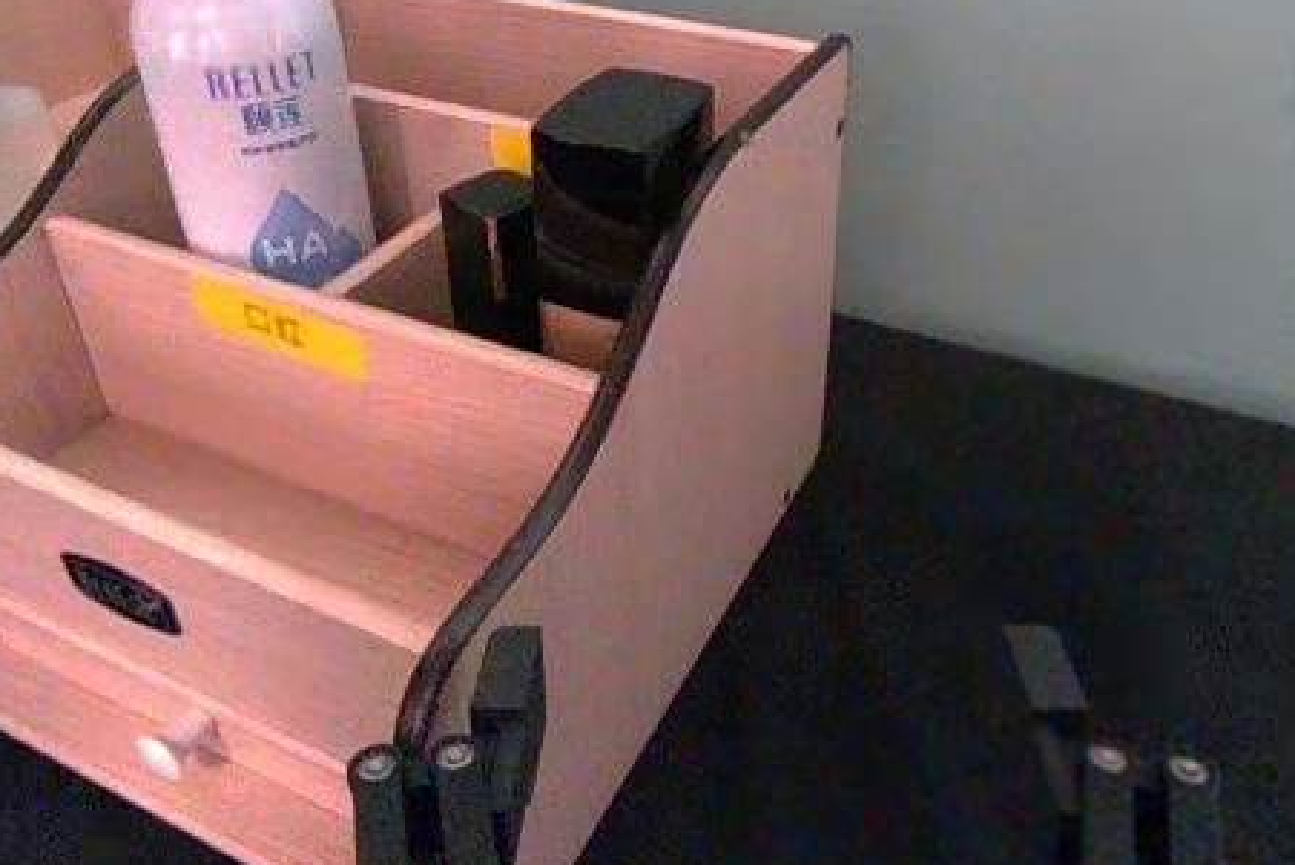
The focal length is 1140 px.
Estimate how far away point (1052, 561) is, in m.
0.320
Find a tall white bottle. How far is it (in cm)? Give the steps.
Pixel: (239, 47)
Edges: (141, 73), (338, 34)
Span in the image = √((338 − 141)² + (73 − 34)²) = 201 px
Physical span ≈ 4.2 cm
Depth = focal length × physical span / span in the image = 1140 × 4.2 / 201 = 23.8 cm
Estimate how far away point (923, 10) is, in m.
0.371
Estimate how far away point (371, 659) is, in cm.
19.2
